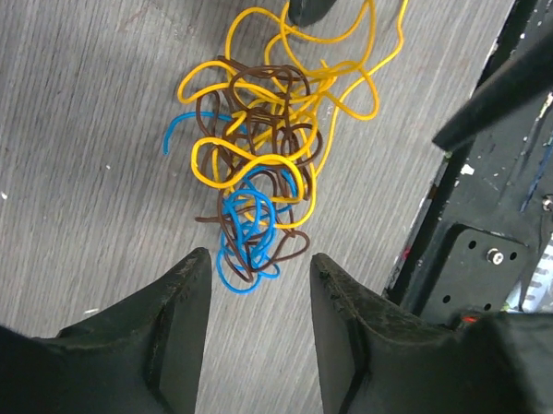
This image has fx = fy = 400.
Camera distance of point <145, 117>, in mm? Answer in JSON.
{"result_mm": 181}

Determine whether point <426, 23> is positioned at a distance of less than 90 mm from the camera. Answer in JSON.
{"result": false}

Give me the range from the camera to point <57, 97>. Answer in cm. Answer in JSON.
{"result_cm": 16.7}

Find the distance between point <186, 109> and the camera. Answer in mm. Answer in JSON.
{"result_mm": 186}

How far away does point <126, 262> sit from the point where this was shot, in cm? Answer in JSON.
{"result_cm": 19.9}

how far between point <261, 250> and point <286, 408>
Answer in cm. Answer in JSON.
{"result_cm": 13.9}

